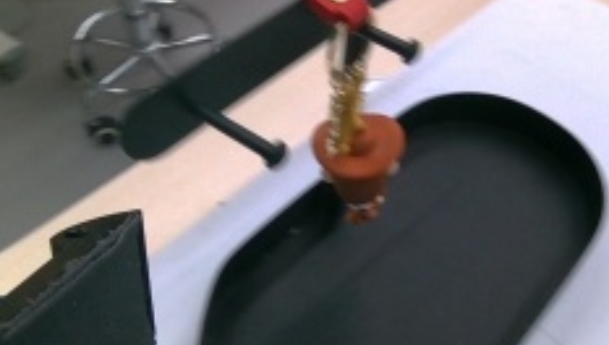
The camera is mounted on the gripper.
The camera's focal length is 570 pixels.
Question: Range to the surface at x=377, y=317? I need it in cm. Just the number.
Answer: 33.1

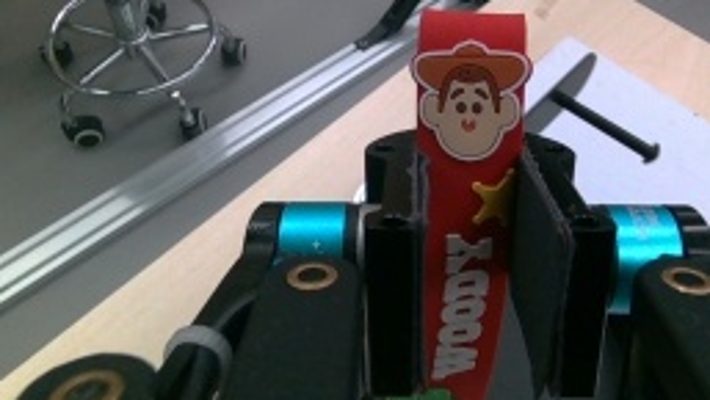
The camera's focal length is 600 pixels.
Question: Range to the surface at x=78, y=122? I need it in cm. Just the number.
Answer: 118.2

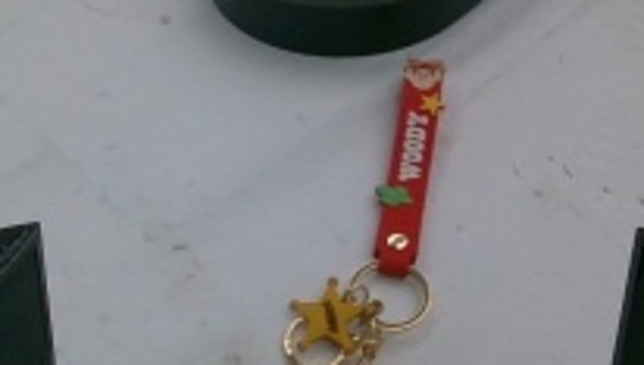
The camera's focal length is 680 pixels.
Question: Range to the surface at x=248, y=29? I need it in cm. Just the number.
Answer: 34.0

